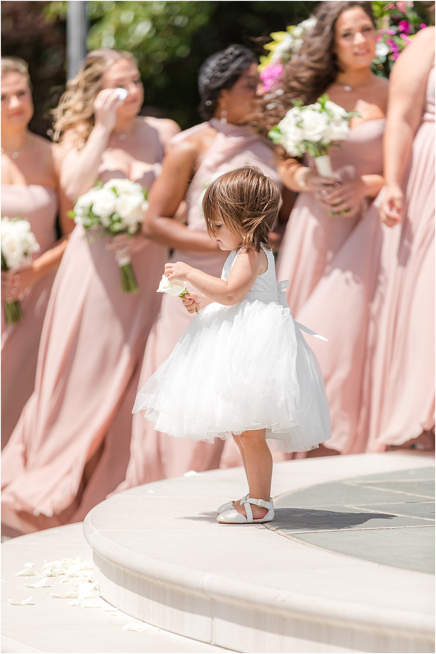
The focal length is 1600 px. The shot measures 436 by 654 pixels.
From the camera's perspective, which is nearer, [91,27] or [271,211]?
[271,211]

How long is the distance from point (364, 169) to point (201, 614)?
22.7 ft

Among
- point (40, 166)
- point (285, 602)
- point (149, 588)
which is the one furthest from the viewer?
point (40, 166)

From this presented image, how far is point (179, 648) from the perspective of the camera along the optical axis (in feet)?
16.2

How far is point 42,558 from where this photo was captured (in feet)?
24.4

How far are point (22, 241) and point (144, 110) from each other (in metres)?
10.4

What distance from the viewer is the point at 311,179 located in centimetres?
1116

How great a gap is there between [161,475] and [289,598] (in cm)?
749

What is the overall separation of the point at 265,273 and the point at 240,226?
0.83ft

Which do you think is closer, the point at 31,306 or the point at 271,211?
the point at 271,211

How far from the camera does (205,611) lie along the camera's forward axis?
4980 mm

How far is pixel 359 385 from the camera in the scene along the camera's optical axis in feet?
37.1

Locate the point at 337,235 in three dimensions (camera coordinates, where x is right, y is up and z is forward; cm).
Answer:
(87, 66, 1162)

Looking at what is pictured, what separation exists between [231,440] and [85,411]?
6.16 ft

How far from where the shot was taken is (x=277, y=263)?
41.4 feet

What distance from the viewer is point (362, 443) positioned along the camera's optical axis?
1129 centimetres

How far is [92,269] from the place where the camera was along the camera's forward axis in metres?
12.5

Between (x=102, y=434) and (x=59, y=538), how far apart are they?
411cm

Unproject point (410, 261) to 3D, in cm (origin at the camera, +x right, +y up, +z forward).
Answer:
(134, 45, 1113)

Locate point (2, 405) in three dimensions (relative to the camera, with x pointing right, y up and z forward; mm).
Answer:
(-1803, -653, 13367)

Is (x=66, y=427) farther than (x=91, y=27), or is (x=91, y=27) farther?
(x=91, y=27)

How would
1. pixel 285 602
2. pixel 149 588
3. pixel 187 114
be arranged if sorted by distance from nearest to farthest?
1. pixel 285 602
2. pixel 149 588
3. pixel 187 114

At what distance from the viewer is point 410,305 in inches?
436
